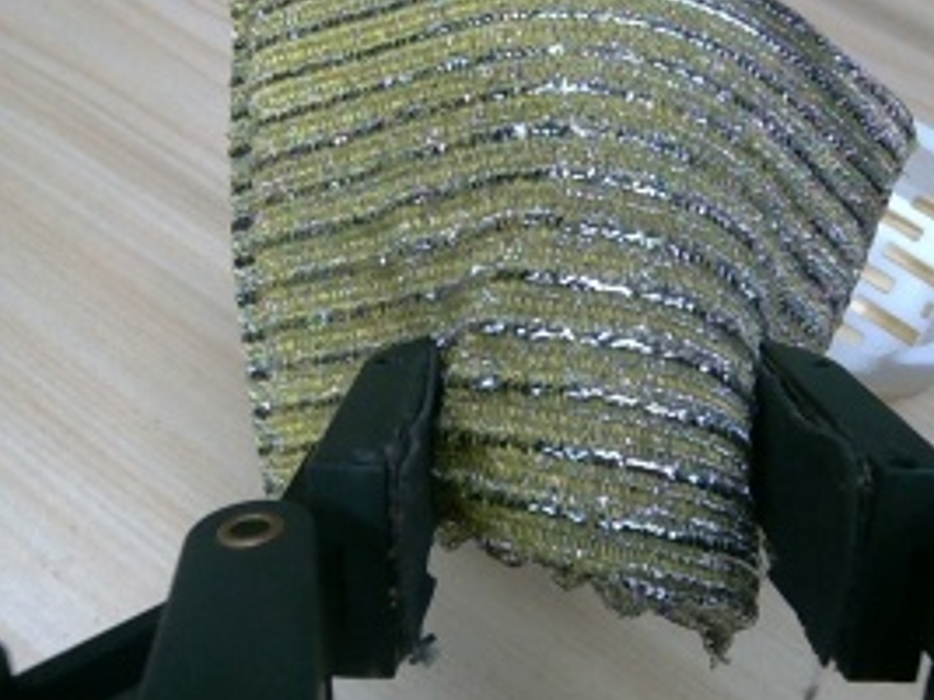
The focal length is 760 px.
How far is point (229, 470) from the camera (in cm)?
18.7
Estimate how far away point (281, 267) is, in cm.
11.3
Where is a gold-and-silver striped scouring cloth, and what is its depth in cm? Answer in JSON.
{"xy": [568, 152], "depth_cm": 9.3}
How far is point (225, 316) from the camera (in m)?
0.201
